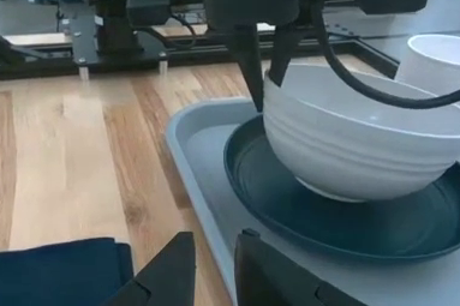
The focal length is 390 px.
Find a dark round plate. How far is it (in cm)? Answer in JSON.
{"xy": [411, 228], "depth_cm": 29.5}
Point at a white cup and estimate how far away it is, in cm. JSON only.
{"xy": [446, 61], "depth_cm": 34.6}
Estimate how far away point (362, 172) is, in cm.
25.8
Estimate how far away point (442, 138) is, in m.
0.236
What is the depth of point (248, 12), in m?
0.214
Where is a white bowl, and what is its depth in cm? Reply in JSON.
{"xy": [365, 150], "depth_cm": 24.8}
